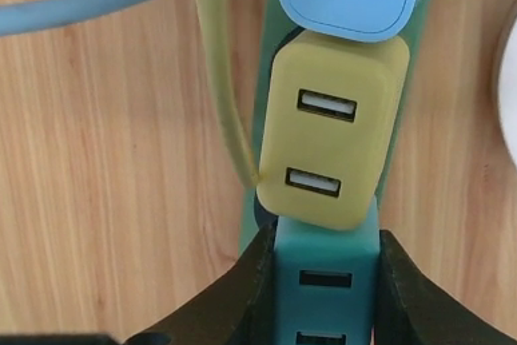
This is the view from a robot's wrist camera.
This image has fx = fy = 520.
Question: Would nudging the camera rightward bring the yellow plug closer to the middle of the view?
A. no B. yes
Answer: B

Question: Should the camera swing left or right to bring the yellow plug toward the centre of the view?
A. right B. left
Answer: A

